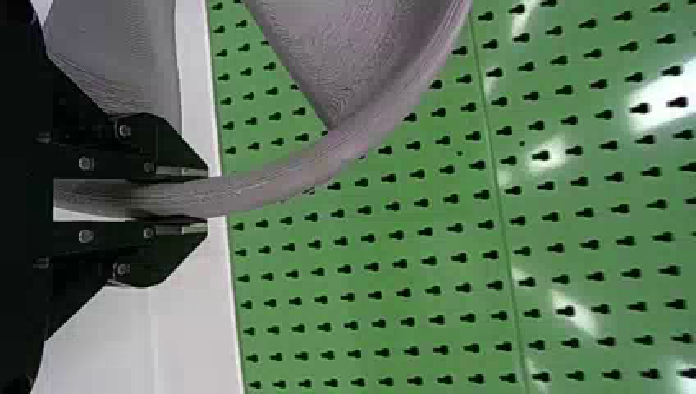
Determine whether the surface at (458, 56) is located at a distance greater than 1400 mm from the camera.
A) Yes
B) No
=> B
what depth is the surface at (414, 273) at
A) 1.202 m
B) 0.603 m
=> B
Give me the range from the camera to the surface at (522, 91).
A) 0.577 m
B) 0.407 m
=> A
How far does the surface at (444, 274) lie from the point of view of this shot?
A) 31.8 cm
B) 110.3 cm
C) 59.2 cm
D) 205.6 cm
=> C
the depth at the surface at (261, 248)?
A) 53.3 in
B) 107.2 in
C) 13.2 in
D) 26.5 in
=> D
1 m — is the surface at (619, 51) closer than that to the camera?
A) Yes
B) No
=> A
